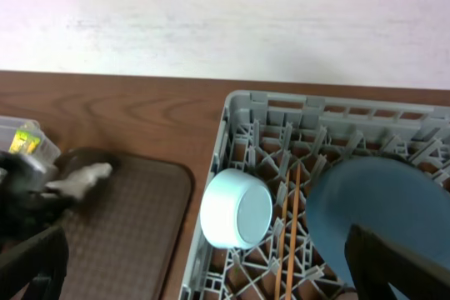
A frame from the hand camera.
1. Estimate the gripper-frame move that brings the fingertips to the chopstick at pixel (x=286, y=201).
right: 12.8 cm, then down: 19.6 cm, then forward: 30.4 cm
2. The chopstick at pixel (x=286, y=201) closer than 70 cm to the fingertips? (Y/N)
Y
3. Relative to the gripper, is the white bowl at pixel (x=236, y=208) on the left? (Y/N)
N
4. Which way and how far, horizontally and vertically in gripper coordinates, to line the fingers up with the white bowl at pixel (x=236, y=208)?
right: 3.5 cm, then down: 14.6 cm
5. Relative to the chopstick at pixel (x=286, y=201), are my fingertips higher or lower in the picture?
lower
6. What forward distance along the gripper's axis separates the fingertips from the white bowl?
21.6 cm
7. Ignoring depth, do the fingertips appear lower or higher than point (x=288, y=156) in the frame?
lower
